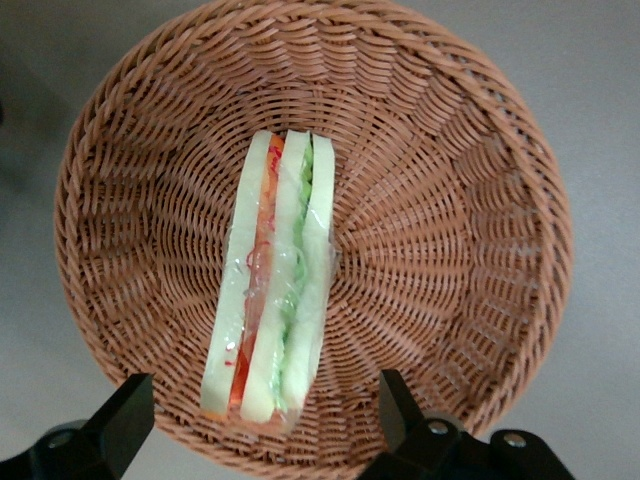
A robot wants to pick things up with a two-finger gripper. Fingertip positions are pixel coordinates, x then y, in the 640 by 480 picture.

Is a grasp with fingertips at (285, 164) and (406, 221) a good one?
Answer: No

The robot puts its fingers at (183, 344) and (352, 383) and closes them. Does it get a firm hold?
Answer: Yes

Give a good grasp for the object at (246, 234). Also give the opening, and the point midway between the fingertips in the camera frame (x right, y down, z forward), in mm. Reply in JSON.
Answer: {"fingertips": [[202, 315], [339, 310]], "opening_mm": 68, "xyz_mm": [-26, 33, 189]}

